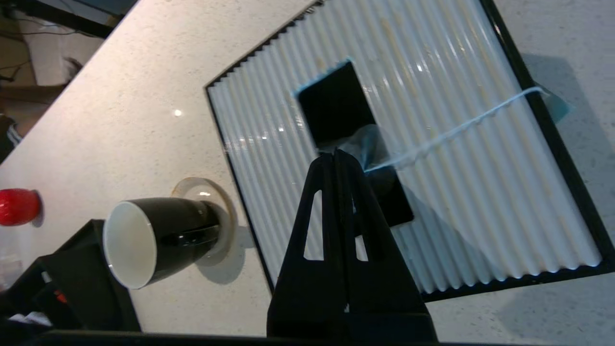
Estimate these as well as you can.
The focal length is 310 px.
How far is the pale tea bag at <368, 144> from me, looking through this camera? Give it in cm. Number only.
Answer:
12.2
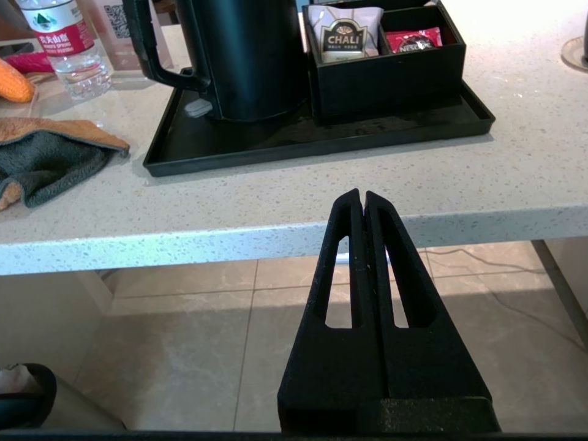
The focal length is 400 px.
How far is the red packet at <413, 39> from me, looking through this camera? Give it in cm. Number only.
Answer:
47.3
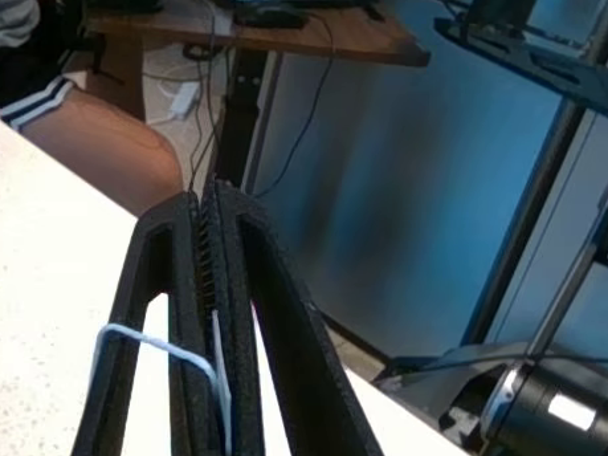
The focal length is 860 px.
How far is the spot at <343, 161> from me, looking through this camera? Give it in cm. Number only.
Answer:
178.3
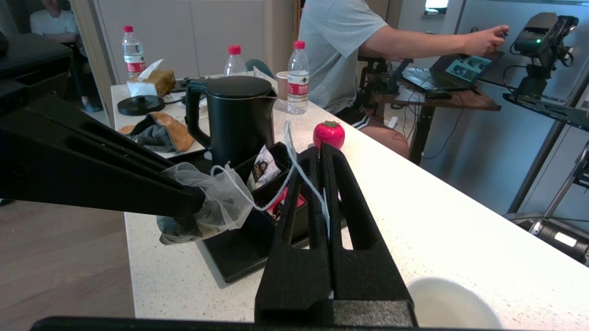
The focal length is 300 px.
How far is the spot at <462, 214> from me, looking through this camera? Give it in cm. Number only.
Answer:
53.2
